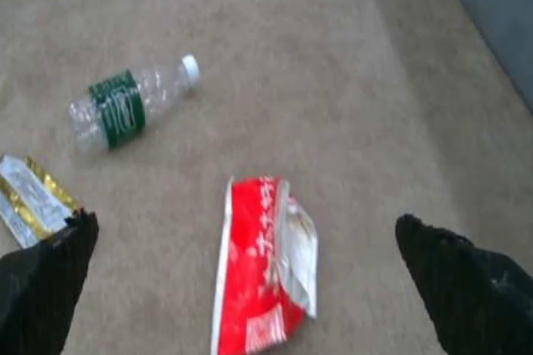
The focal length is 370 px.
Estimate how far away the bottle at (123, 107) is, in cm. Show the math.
Physical size ~ 17.5 cm
Edges: (73, 129), (199, 75)
Apparent size = sqrt((199 - 73)**2 + (129 - 75)**2) = 137 px
Depth = focal length * physical size / apparent size = 370 * 17.5 / 137 = 47.3 cm
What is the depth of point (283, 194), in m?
0.328
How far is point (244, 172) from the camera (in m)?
0.441
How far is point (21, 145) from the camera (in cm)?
51.5
